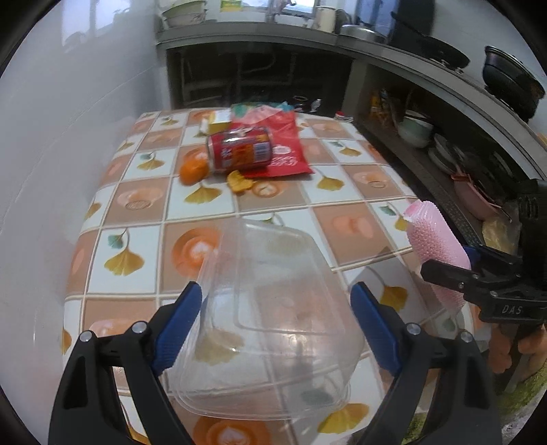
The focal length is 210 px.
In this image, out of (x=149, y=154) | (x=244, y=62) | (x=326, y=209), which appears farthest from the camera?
(x=244, y=62)

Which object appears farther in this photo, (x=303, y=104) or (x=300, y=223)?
(x=303, y=104)

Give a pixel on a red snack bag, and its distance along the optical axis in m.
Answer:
(283, 147), 0.361 m

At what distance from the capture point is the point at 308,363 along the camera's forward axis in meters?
0.159

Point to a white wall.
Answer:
(69, 119)

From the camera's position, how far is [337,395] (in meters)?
0.139

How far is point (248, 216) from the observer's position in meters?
0.259

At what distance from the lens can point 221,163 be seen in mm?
270

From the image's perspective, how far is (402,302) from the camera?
0.199m

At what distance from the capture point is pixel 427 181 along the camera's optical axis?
644 mm

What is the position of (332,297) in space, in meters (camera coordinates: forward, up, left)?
(0.202, -0.068, -0.061)

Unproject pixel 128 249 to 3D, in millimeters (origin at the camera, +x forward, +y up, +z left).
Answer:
(204, -21, 170)

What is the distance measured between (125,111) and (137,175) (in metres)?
0.333

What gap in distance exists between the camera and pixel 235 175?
0.942 ft

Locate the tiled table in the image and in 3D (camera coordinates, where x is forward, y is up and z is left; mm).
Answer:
(144, 239), at (216, -10, 153)

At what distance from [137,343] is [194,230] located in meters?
0.188

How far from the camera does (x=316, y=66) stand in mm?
1064

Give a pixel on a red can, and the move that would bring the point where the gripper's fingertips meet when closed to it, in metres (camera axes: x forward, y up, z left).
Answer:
(239, 147), offset (0.136, 0.148, 0.046)

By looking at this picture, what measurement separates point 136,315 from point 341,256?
0.230 metres

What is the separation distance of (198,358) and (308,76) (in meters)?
1.539

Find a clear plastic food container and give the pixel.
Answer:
(273, 325)

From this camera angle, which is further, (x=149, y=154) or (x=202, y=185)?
(x=149, y=154)
